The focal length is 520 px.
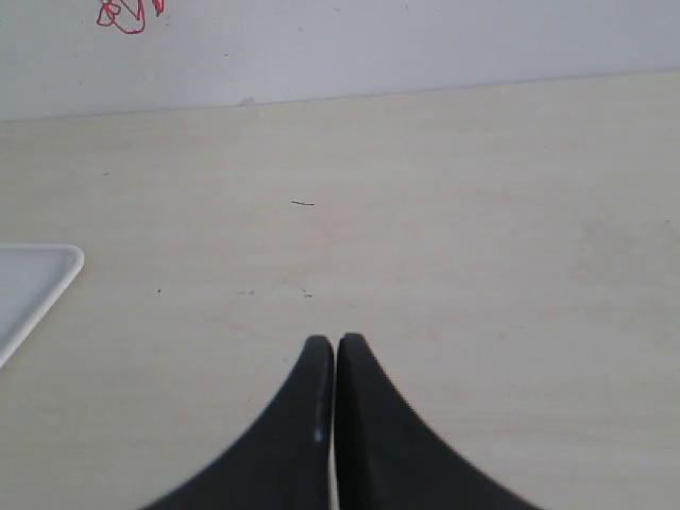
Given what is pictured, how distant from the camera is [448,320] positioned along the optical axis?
31.9cm

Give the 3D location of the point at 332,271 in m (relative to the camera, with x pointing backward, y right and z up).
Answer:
(-0.366, -0.005, -0.026)

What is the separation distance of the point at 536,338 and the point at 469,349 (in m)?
0.04

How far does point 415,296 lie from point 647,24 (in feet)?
1.31

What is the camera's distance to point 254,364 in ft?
1.01

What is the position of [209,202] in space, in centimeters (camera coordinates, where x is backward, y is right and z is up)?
(-45.8, -11.3, 2.7)

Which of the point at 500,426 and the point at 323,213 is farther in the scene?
the point at 323,213

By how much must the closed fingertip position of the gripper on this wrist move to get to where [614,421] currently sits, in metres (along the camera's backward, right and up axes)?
(-0.137, 0.135, -0.059)

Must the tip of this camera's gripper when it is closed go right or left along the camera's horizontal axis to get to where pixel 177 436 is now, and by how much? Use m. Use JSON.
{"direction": "left", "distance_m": 0.084}

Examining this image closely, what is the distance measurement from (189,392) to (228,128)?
34.6 centimetres

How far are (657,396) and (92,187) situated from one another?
0.48 m

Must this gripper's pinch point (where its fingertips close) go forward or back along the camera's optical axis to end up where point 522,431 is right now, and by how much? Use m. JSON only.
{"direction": "forward", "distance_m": 0.137}

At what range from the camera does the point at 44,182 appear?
52.2cm

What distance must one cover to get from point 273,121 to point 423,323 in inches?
13.23

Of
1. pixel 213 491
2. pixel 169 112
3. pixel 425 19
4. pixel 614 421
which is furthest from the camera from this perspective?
pixel 169 112

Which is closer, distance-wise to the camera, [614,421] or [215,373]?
[614,421]

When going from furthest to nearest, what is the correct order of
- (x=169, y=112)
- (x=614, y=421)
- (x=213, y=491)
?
(x=169, y=112)
(x=614, y=421)
(x=213, y=491)

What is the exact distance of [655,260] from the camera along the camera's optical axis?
33.9 cm

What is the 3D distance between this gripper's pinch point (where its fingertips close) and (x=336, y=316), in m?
0.21

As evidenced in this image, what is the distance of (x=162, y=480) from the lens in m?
0.26

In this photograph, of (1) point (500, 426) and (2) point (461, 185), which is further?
(2) point (461, 185)

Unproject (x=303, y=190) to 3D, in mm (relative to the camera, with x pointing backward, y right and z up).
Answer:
(-455, -31, 38)

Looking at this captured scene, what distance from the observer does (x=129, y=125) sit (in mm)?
607

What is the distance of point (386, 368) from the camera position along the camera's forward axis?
0.969ft

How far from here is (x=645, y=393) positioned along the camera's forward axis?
0.875 feet

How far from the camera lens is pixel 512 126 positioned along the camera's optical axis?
1.651 feet

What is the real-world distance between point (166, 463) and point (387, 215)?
0.763 feet
